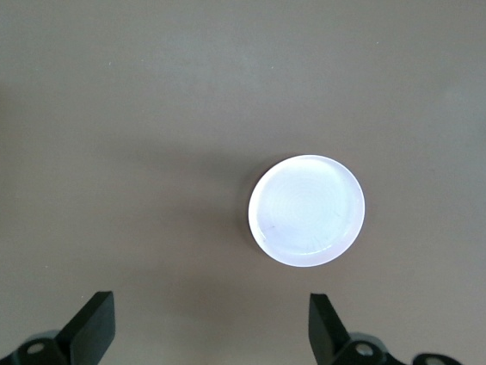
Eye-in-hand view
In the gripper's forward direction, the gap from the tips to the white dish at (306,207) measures 37 cm.
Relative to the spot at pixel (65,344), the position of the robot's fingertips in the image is higher.
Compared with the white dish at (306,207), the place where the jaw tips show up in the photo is lower.
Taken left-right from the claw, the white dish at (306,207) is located 13 cm right.
